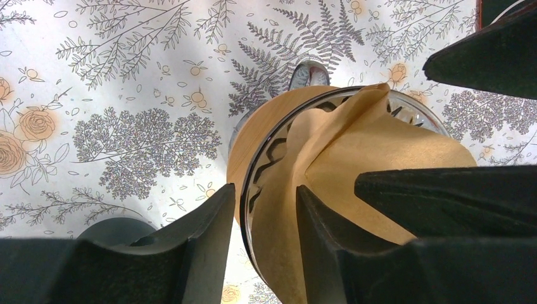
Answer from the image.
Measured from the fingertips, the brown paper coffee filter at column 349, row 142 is five centimetres away.
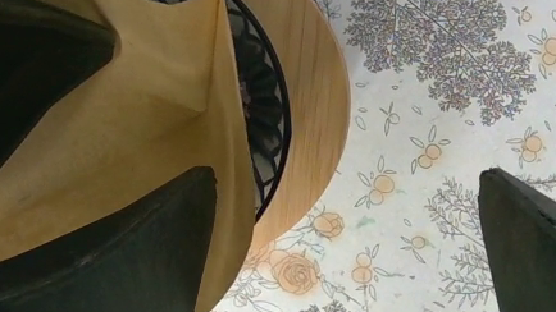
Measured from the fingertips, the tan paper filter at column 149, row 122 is six centimetres away.
